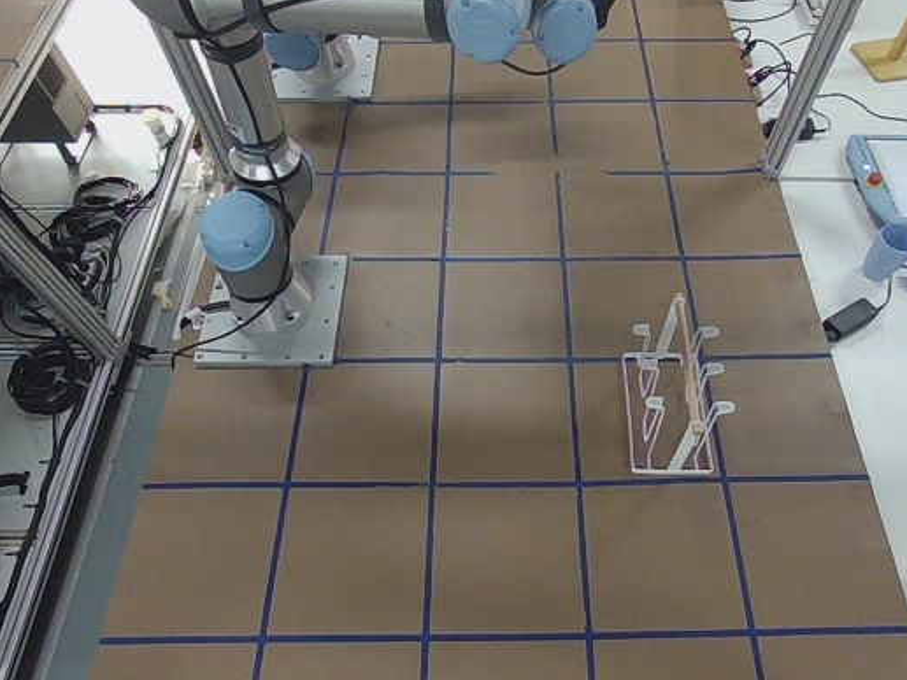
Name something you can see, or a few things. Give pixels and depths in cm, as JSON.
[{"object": "black power adapter", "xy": [835, 325], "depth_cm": 127.4}, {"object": "wooden stand", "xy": [892, 58], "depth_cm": 171.1}, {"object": "black cable bundle", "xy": [49, 375], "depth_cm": 199.7}, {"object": "white wire cup rack", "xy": [671, 417], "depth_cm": 111.7}, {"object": "blue cup on desk", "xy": [892, 244], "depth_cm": 129.5}, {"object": "aluminium frame post", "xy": [828, 42], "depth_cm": 114.1}]
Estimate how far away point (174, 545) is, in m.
1.016
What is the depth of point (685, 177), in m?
1.408
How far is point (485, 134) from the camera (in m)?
1.492
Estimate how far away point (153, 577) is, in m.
0.989
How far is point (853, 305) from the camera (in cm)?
132.3
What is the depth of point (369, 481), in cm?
106.6
